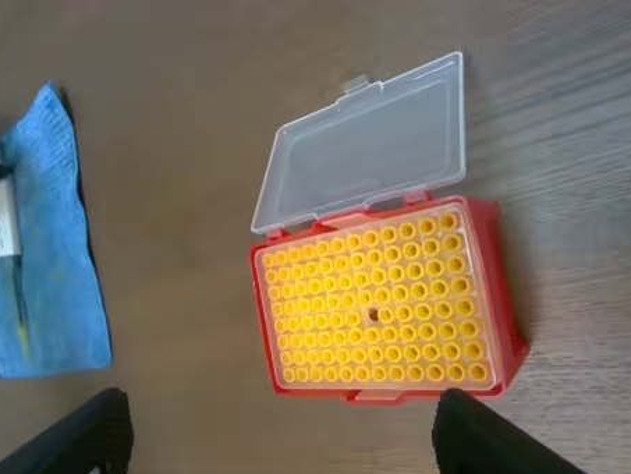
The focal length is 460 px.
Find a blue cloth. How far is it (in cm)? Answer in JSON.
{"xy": [68, 340], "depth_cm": 50.8}
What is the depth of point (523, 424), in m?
0.229
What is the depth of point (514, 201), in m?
0.225
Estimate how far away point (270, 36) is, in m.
0.312
